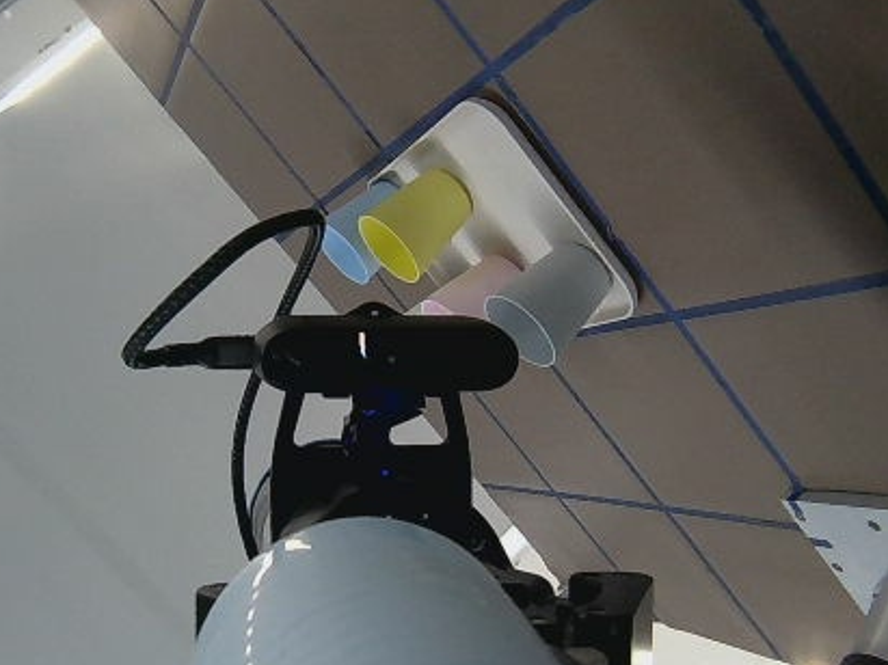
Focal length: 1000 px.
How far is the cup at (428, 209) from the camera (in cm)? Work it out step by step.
Physical span: about 9.8 cm
Opposite edges: (379, 259), (457, 181)
Span in the image = sqrt((457 - 379)^2 + (259 - 181)^2) = 110 px
Distance = focal length * physical span / span in the image = 1000 * 9.8 / 110 = 89.1 cm
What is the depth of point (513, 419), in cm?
122.0
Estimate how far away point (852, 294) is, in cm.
62.8
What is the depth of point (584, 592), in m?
0.282
